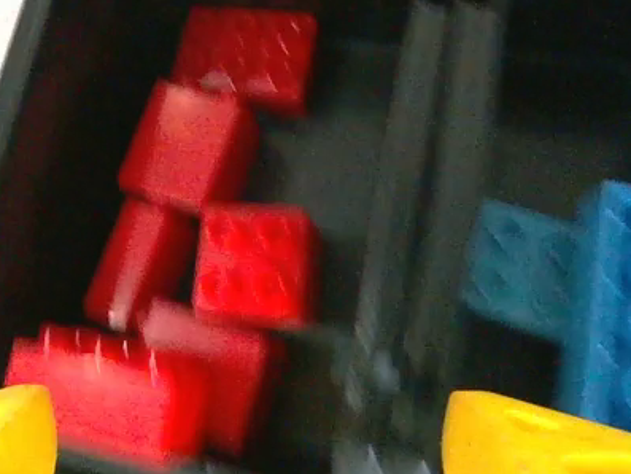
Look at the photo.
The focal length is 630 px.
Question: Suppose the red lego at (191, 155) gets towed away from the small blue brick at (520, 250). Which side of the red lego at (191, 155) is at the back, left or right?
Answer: right

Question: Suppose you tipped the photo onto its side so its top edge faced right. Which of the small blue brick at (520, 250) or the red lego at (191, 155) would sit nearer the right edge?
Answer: the red lego

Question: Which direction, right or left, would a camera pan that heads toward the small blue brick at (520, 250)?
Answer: right

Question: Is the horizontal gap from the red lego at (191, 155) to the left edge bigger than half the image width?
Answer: no

